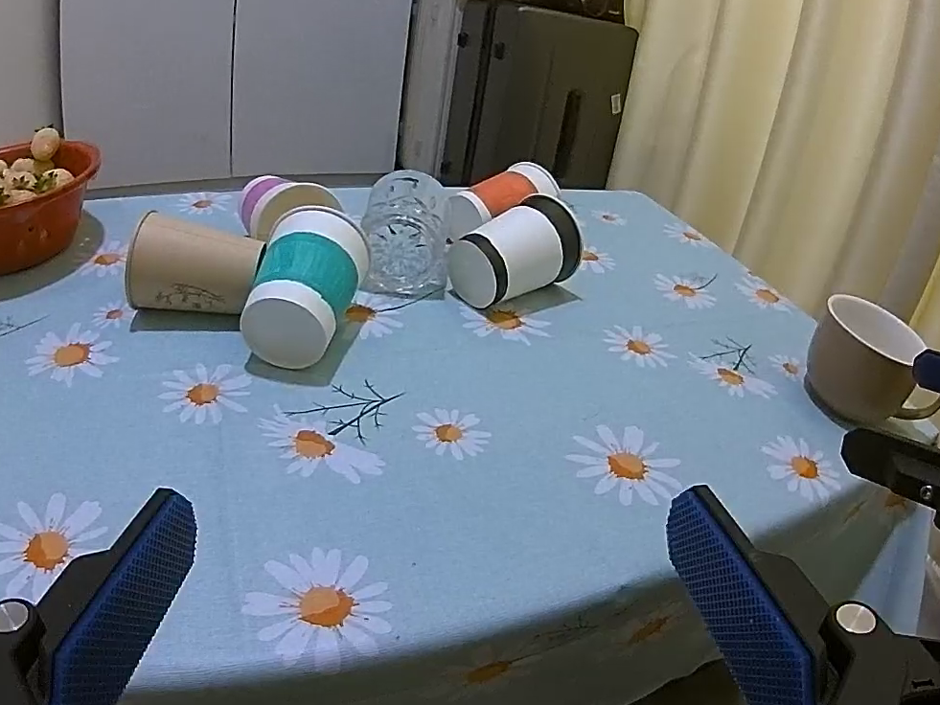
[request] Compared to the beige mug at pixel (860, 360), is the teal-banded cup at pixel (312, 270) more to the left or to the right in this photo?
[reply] left
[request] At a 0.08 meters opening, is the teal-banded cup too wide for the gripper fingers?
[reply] nope
